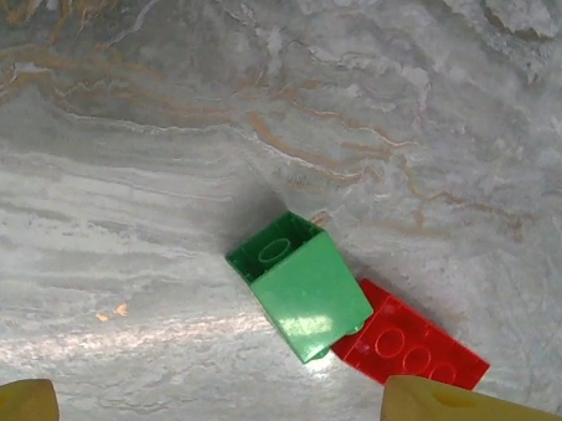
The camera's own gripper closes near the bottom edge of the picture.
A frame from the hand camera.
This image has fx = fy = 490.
> How far sideways must you move the gripper to be aligned with the green brick at x=303, y=283?
right 2.9 cm
> Which way must you shift to be aligned with the red brick at x=410, y=347: left or right?
right
> How far past the fingertips, in the pointing direction, is the green brick at x=303, y=283?
7.1 cm
> Does the TCP fall short of the red brick at x=410, y=347 after 4 cm along its heading? Answer yes or no.
yes
